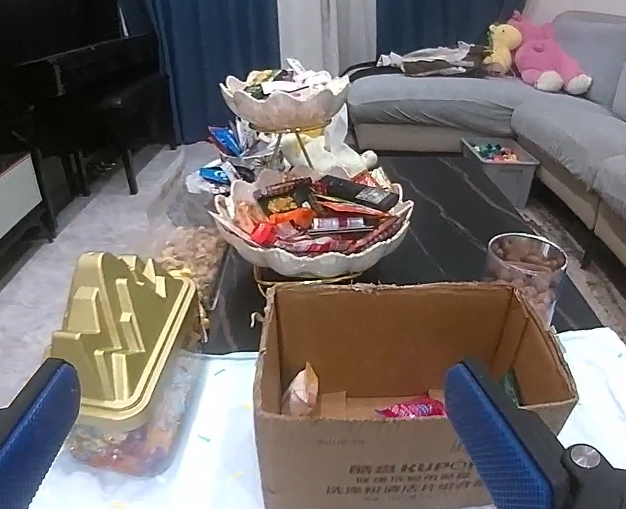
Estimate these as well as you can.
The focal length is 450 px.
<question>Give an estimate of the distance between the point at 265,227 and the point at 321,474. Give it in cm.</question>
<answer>34.0 centimeters</answer>
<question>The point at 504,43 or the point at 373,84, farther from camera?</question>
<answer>The point at 504,43 is the more distant one.</answer>
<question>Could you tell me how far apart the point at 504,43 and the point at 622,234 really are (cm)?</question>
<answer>My estimate is 160.0 centimeters.</answer>
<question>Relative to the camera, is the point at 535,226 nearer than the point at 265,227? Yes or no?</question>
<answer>No</answer>
